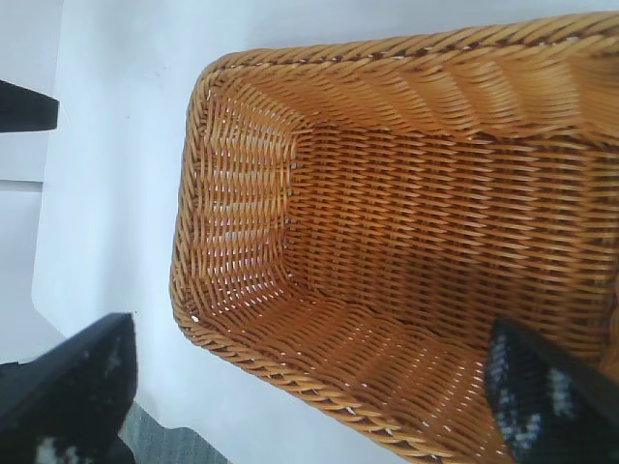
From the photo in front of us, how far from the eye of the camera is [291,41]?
0.387 metres

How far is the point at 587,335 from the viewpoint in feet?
0.819

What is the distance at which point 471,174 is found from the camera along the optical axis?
11.39 inches

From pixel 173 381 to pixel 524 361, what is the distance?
16.54 inches

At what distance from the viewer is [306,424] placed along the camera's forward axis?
363 mm

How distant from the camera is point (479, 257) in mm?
285

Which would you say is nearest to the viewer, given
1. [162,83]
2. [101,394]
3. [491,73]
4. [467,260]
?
[101,394]

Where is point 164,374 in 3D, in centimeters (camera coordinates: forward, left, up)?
(47.5, 14.0, -14.6)

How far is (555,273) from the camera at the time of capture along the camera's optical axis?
0.261 m

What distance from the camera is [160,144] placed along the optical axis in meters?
0.494

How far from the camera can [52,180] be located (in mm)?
640

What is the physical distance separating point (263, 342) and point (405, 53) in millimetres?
177

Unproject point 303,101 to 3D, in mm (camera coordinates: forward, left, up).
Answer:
(324, 6, 78)

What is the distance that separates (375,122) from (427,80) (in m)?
0.076

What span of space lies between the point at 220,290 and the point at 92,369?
24.3 cm

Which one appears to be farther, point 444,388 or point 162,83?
point 162,83

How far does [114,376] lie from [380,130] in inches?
10.04

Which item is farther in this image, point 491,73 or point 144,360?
point 144,360

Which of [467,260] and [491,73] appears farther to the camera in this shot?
[467,260]

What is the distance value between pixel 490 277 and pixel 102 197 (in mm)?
442

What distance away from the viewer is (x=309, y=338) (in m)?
0.297

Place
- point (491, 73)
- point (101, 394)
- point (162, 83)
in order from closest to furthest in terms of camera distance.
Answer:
point (101, 394) < point (491, 73) < point (162, 83)

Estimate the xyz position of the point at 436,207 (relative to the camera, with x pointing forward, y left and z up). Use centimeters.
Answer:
(30.4, -7.6, 0.9)
